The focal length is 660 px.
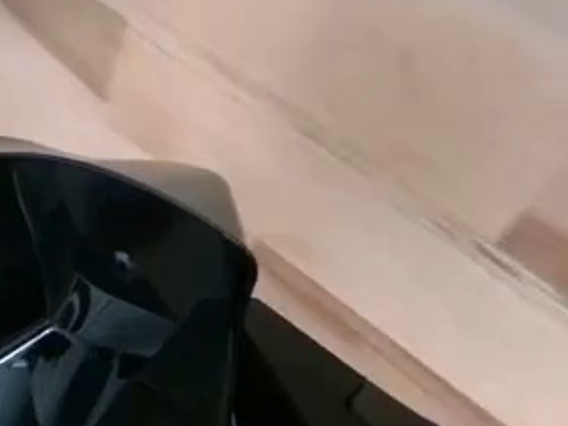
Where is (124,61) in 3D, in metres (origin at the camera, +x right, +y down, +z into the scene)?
(-0.052, -0.050, 0.211)

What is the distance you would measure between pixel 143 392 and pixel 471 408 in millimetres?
148

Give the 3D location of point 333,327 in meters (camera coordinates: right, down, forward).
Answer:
(0.014, 0.036, 0.210)

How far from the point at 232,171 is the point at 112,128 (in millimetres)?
49

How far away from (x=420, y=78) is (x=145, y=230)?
87 mm

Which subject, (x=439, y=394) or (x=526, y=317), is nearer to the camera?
(x=526, y=317)

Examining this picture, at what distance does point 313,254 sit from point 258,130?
0.041 metres

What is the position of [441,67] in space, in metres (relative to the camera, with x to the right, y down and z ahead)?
(0.037, -0.035, 0.167)

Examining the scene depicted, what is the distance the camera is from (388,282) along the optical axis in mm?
195

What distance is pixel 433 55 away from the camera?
16.7 centimetres

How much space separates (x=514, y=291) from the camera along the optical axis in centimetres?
18.0

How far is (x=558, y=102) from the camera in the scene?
6.25 inches

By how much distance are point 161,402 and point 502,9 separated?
0.126 metres

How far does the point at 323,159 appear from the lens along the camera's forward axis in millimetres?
190

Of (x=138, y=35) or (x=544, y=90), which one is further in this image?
(x=138, y=35)

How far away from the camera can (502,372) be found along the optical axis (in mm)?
189

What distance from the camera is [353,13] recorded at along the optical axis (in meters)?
0.172

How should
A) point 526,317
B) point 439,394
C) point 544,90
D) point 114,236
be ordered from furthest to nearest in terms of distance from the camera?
point 439,394 → point 526,317 → point 544,90 → point 114,236

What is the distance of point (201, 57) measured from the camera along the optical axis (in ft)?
0.645

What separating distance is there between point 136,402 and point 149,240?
0.174 feet

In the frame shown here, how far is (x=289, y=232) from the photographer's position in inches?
8.07

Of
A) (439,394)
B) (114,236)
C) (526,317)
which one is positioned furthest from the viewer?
(439,394)
